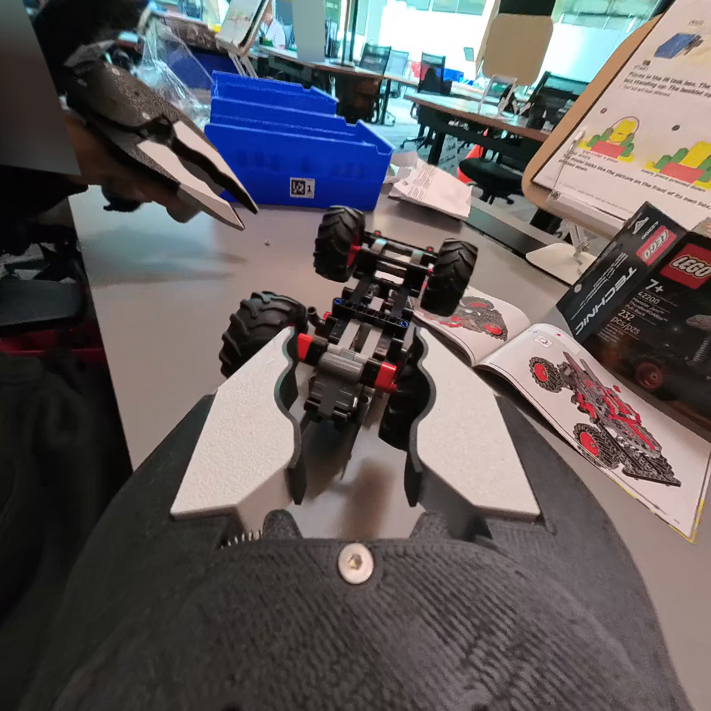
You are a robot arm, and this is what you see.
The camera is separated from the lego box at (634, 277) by 11.6 inches.
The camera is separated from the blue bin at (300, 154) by 17.8 inches.
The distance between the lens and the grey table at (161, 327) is 10.7 inches.
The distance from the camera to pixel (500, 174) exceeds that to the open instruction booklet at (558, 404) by 69.4 inches.
